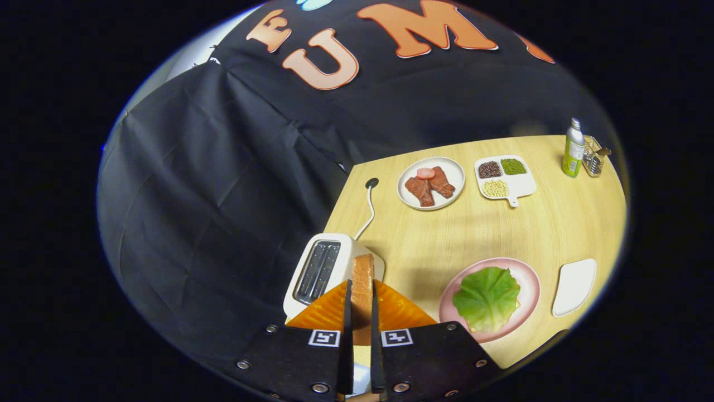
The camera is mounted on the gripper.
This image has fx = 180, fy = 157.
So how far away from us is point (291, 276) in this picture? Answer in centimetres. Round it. around 83 centimetres
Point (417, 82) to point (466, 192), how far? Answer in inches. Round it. around 18 inches
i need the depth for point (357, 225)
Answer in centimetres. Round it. around 57 centimetres
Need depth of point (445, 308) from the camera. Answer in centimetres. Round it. around 27 centimetres
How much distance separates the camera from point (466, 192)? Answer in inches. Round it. around 17 inches
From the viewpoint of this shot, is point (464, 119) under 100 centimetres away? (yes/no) yes
